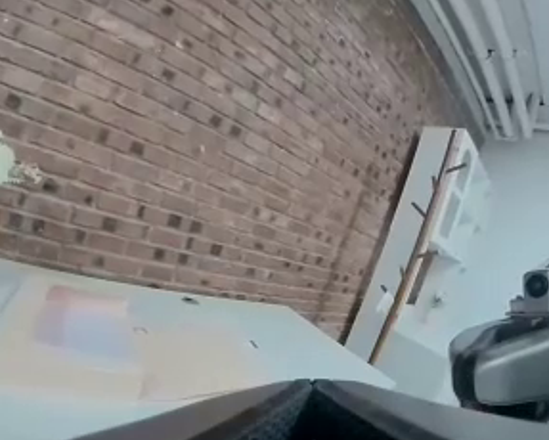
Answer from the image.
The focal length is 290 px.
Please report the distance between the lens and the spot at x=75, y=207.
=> 30 inches
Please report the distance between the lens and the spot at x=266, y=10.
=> 37 inches
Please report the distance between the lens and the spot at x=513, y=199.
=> 78 inches
